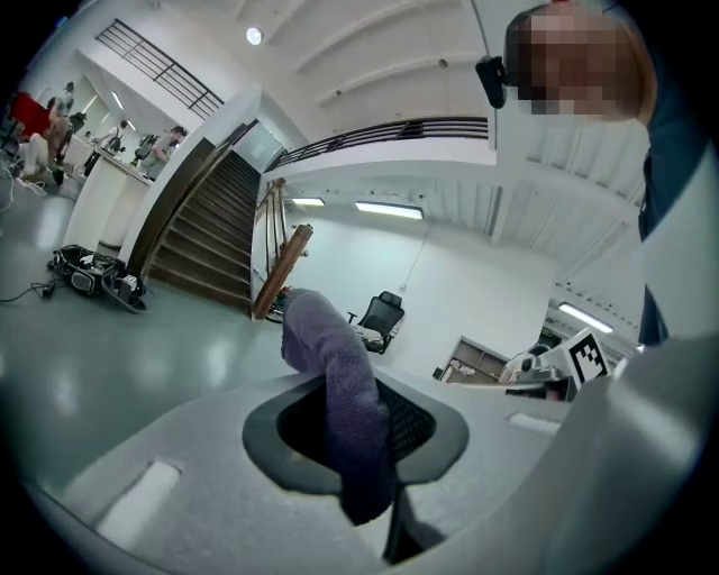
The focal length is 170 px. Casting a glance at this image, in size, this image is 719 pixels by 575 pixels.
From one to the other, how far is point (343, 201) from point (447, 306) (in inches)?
119.25

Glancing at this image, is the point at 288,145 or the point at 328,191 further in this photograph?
the point at 288,145

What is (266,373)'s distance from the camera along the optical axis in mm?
1049

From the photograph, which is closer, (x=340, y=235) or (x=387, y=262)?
(x=387, y=262)

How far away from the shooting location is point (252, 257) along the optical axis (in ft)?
7.739

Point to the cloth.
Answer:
(336, 386)

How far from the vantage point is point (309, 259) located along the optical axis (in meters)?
3.750

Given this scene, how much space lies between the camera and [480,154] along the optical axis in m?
1.146

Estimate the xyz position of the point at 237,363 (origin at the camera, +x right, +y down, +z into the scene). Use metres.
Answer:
(-0.815, 0.540, 0.956)

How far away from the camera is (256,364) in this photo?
107.7 cm

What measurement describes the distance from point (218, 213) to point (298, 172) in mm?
1680

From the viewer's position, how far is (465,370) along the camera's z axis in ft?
5.271

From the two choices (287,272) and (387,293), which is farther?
(387,293)

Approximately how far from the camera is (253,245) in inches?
99.15

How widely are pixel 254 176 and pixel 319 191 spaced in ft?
7.335

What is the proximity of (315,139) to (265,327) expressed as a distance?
271.04 inches

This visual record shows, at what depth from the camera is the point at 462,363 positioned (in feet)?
5.564

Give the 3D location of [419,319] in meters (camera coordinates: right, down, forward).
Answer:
(0.856, 0.480, 2.208)
